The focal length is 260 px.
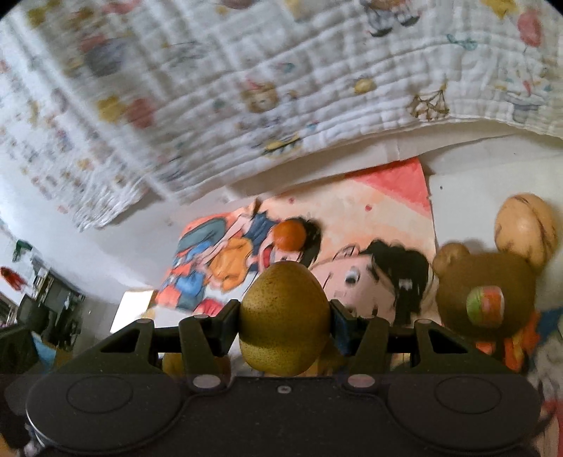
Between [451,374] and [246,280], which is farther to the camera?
[246,280]

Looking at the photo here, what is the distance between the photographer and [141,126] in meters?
0.19

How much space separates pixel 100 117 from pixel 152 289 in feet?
2.91

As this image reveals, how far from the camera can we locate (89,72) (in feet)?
0.47

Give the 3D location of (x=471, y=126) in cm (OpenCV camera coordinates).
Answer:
(15.4, -9.6, 16.1)

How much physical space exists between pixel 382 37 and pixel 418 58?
2.7 cm

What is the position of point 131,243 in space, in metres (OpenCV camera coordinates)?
(-0.387, 0.002, 0.583)

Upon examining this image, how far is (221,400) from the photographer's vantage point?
4.8 centimetres

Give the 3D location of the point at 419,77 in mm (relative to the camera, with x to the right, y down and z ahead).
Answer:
(92, -112, 136)

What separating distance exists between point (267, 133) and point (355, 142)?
75 mm

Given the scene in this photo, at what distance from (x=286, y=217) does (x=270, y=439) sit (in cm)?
27.4

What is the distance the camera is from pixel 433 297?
16.3 cm

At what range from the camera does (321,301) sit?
129mm

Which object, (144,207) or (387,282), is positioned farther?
(144,207)

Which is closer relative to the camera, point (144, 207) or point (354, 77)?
point (354, 77)

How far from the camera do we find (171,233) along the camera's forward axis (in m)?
0.48

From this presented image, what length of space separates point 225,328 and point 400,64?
7.45 inches

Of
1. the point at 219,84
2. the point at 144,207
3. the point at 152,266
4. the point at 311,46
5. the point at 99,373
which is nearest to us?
the point at 99,373

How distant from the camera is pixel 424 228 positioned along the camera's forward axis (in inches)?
7.84

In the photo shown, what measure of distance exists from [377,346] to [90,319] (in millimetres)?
3570

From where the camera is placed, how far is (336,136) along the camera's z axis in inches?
7.65

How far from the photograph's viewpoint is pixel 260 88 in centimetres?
17.5

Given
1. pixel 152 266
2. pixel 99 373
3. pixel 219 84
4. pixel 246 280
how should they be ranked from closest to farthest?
pixel 99 373, pixel 219 84, pixel 246 280, pixel 152 266
